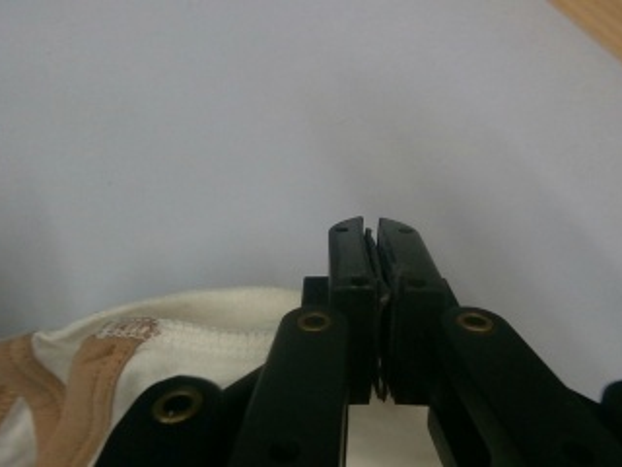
Identify the one closer to the camera: pixel (247,86) or pixel (591,148).
pixel (591,148)
Identify the one closer to the camera: pixel (591,298) or pixel (76,374).
pixel (76,374)
Identify the one closer to the camera: pixel (201,211) or pixel (135,76).
pixel (201,211)
Distance of pixel (481,316) from the lens, in centimetres?
7.2cm
